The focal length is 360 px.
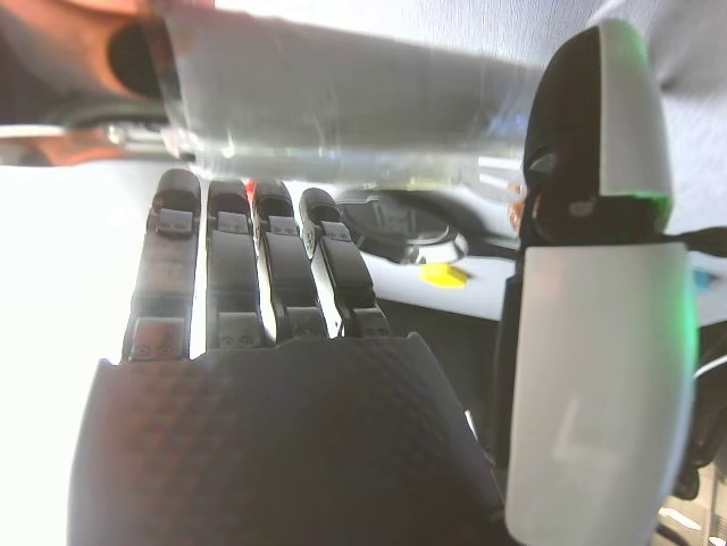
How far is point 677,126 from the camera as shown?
6.40 inches

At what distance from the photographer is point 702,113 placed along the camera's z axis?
15.2 centimetres

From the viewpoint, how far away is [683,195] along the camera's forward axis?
20.8cm

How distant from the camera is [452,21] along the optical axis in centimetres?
14.7

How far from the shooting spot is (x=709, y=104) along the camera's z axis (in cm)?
14.7

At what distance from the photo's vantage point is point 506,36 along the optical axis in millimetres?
146

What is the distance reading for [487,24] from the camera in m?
0.143

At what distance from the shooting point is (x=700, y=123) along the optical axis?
0.158m
